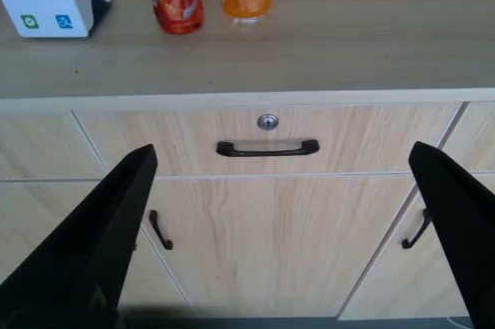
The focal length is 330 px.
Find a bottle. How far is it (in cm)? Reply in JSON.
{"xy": [178, 9], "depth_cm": 38.7}
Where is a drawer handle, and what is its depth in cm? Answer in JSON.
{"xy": [310, 147], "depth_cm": 37.0}
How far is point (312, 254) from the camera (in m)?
0.645
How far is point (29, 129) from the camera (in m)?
0.364
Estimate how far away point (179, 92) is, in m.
0.327
